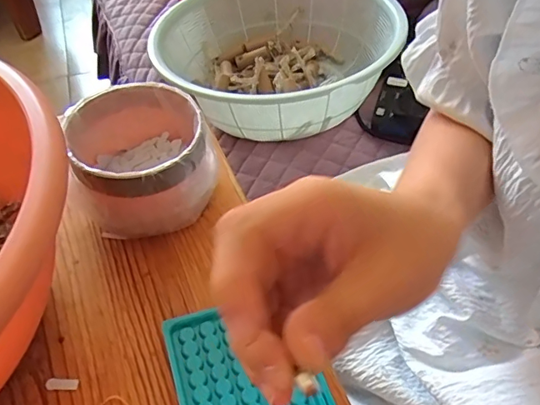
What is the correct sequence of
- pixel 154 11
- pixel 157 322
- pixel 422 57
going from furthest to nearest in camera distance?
pixel 154 11 > pixel 157 322 > pixel 422 57

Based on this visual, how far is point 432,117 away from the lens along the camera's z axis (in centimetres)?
34.7

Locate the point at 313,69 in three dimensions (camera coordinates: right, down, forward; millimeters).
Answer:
(62, -190, 697)

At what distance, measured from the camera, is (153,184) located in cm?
37.9

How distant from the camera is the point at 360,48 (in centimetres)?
70.7

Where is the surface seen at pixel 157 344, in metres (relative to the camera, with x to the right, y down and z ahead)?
(-0.085, 0.108, 0.372)

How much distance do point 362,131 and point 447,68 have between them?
325 mm

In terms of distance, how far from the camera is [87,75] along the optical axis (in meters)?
1.495

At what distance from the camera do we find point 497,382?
0.966ft

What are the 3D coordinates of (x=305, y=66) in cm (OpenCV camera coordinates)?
(5.1, -19.5, 69.9)

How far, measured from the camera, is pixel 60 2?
1.716 meters

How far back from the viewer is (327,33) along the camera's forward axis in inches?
29.65

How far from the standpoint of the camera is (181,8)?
2.275ft

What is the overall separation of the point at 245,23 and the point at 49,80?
1.000m

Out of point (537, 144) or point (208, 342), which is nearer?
point (537, 144)

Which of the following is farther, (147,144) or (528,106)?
(147,144)

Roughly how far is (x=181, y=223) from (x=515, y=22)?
301 mm

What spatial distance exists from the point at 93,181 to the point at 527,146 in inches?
11.74

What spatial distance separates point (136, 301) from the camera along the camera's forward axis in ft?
1.300

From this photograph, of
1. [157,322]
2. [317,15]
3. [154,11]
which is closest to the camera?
[157,322]

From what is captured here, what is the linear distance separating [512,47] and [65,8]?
1.790 m

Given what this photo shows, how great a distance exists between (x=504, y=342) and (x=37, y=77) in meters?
1.516

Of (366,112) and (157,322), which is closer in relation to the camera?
(157,322)
